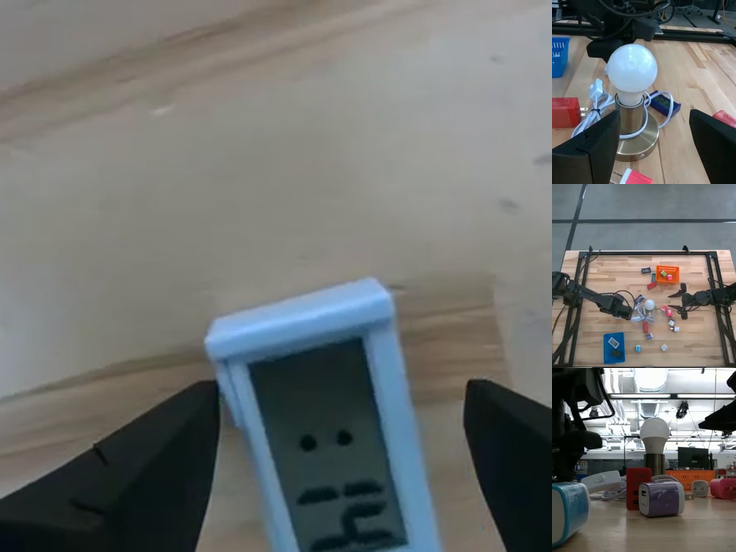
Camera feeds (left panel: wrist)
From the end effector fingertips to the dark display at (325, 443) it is 10 millimeters.
